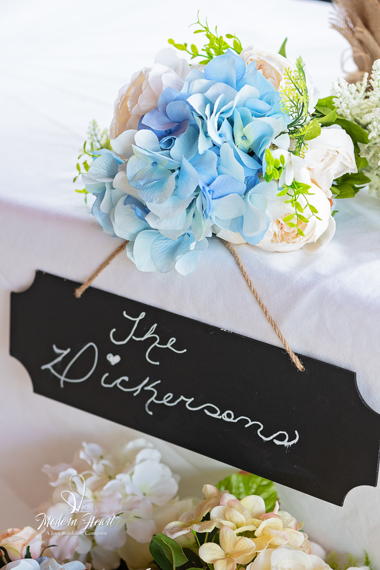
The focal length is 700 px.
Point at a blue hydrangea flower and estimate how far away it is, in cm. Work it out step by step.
Position in the image: (193, 168)
Edges: (128, 255), (261, 74)
Size in the image = sqrt((261 - 128)**2 + (255 - 74)**2) = 225 px
Real size ~ 15.6 cm
Distance = focal length * real size / size in the image = 700 * 15.6 / 225 = 48.5 cm
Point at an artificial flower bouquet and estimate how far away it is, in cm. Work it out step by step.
Position in the image: (226, 156)
Edges: (76, 176), (377, 128)
Size in the image = sqrt((377 - 76)**2 + (176 - 128)**2) = 305 px
Real size ~ 21.6 cm
Distance = focal length * real size / size in the image = 700 * 21.6 / 305 = 49.6 cm
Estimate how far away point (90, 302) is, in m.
0.611
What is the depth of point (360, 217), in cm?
60.1
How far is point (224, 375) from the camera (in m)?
0.559
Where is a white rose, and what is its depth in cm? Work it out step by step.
Position in the image: (144, 96)
Edges: (111, 144), (175, 52)
Size in the image = sqrt((175 - 111)**2 + (144 - 52)**2) = 112 px
Real size ~ 8.3 cm
Distance = focal length * real size / size in the image = 700 * 8.3 / 112 = 51.9 cm
